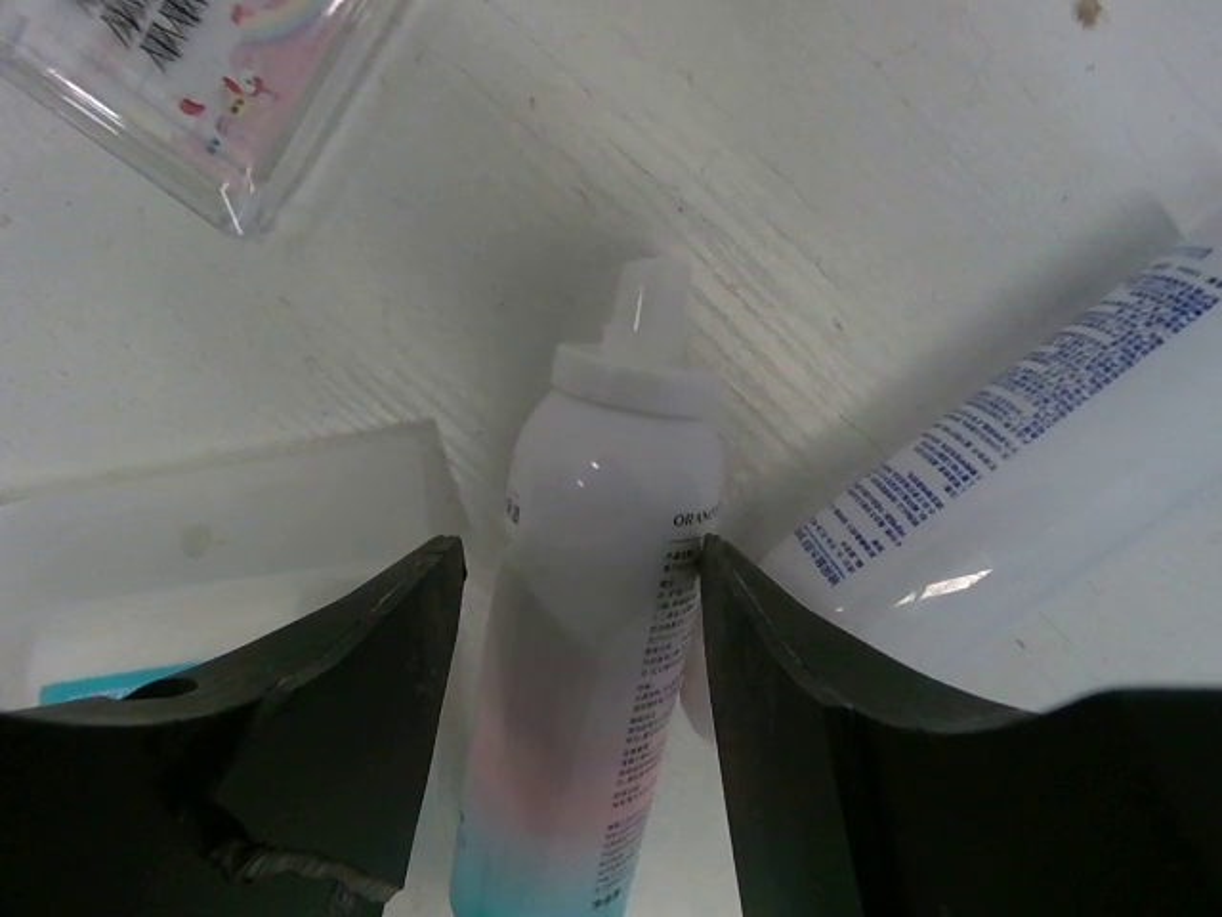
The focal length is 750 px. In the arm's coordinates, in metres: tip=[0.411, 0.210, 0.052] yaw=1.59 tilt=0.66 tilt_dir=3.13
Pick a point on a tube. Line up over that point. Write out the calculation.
Tube: at (608, 478)
Spot straight below the gripper: (580, 552)
Offset right in the image ≈ 0.005 m
Offset up in the image ≈ 0.017 m
Image right, in the arm's axes = (cos(yaw), sin(yaw)) = (cos(1.59), sin(1.59)) = (-0.019, 1.000)
Image up, in the arm's axes = (-sin(yaw), cos(yaw)) = (-1.000, -0.019)
Move = offset right × image right + offset up × image up = 0.005 × (-0.019, 1.000) + 0.017 × (-1.000, -0.019) = (-0.017, 0.005) m
New position = tip + move = (0.411, 0.210) + (-0.017, 0.005) = (0.394, 0.215) m
Length of the move = √((-0.017)² + 0.005²) = 0.018 m
Lined up before moving (within 0.02 m)? 0.018 < 0.02, so yes
